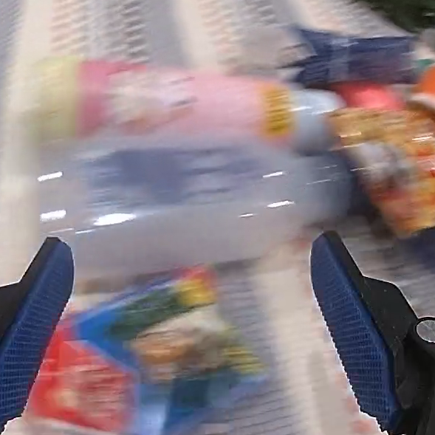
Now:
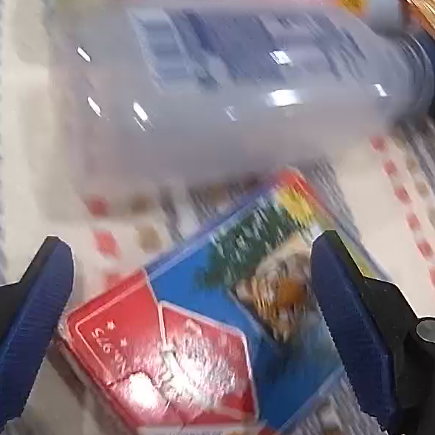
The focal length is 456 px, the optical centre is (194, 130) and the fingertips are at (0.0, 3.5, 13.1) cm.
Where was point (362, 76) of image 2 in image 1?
[262, 199]
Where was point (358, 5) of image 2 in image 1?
[283, 131]
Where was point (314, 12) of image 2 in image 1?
[236, 143]
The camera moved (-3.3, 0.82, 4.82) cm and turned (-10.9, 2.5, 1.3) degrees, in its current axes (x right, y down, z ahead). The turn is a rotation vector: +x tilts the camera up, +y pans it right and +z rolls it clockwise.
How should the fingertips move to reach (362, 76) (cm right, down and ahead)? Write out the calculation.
Match in image 1: (262, 199)
Lens distortion: noticeable, but triangulation still works here
Corrected for the turn = (262, 199) rotated by (10.9, -2.5, -1.3) degrees = (242, 110)
Disparity in x = 242 - 362 = -120 px
Pixels from centre = 242 - 194 = 48 px
Depth = (focal length × move right - pixels from centre × move ahead) / disparity = (456 × (-3.3) - 48 × 4.82) / (-120) = (-1504.8 - 231.36) / (-120) = -1736.16 / (-120) = 14.5 cm
Right of the camera ≈ 5.6 cm
Down from the camera ≈ -1.8 cm
From the fingertips = (right, down, depth) - fingertips = (5.6, -1.8, 14.5) - (0.0, 3.5, 13.1) = (5.6, -5.3, 1.4) cm
Is that point where the fingertips would close? no
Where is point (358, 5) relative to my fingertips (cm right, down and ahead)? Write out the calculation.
Match in image 1: (283, 131)
Lens distortion: too large to triangulate
Depth by eye ≈ 16.9 cm
Right of the camera ≈ 6.6 cm
Down from the camera ≈ -5.0 cm
From the fingertips = (right, down, depth) - fingertips = (6.6, -5.0, 16.9) - (0.0, 3.5, 13.1) = (6.6, -8.5, 3.8) cm
Is that point where the fingertips would close? no
